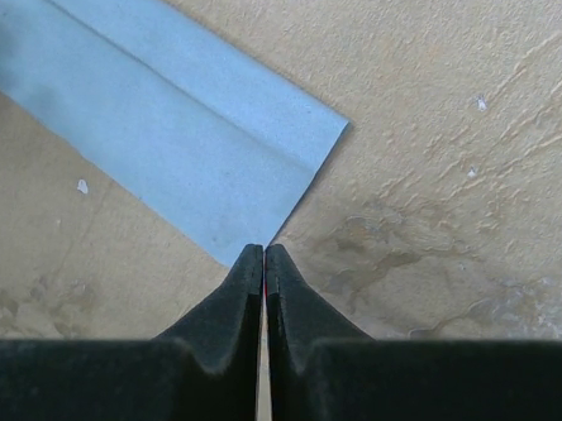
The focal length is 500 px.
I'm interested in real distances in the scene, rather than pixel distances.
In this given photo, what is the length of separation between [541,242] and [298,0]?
0.101 meters

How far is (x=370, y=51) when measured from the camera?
0.146 m

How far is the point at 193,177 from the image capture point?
0.174m

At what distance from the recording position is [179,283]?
0.619 feet

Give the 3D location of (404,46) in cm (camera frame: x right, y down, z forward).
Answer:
(3.5, -4.7, 14.3)

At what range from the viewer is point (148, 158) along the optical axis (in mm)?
178

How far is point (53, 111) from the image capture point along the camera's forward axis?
0.185 metres

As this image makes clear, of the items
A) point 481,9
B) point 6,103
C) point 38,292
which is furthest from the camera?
point 38,292

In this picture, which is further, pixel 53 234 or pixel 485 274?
pixel 53 234

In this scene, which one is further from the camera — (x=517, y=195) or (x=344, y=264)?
(x=344, y=264)

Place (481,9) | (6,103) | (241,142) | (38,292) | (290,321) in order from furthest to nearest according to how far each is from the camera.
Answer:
(38,292), (6,103), (241,142), (481,9), (290,321)

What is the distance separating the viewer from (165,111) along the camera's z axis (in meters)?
0.170

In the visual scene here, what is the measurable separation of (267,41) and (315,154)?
3.9 cm

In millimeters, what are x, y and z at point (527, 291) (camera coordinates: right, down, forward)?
(73, 24, 150)

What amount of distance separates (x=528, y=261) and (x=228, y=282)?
0.092 meters

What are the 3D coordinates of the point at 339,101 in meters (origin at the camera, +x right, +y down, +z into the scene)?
(0.018, -0.033, 0.152)

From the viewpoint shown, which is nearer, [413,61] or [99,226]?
[413,61]

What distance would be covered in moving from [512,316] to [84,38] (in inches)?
6.67

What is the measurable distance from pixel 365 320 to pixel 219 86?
0.300 ft

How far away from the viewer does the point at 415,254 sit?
0.516 ft

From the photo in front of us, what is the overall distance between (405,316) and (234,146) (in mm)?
79

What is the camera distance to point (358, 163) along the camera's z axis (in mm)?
155

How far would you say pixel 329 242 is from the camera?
165 mm
